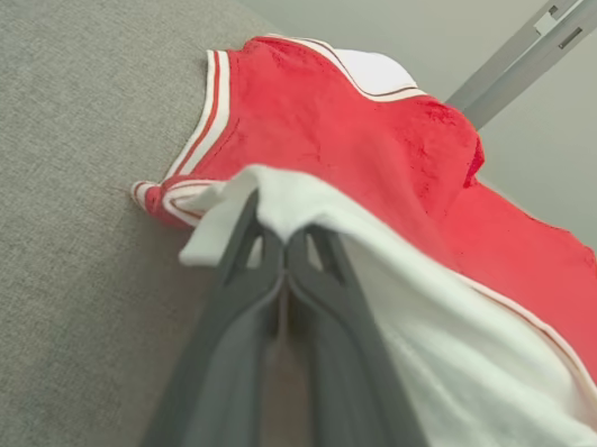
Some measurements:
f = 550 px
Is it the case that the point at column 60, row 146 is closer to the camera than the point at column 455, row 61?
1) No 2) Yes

2

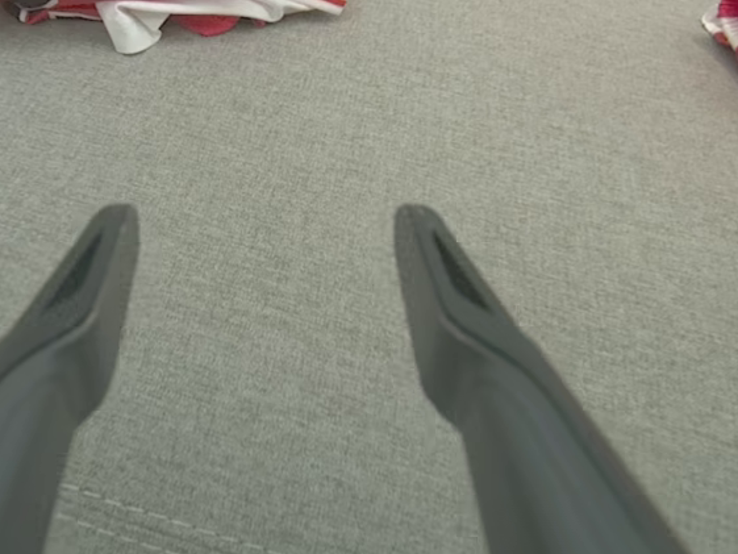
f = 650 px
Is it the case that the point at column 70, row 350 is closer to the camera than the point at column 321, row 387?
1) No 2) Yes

2

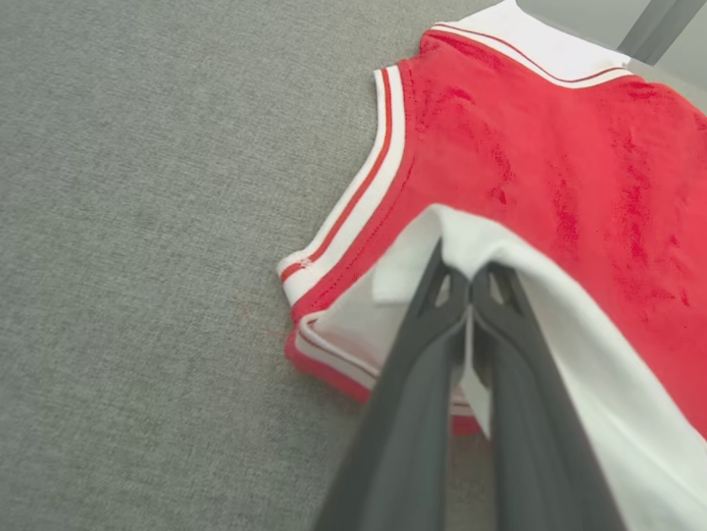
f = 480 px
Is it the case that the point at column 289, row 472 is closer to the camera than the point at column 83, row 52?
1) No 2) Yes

2

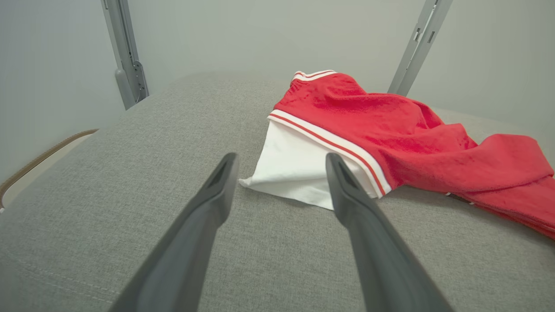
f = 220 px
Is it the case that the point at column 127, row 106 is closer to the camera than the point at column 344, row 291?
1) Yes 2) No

2

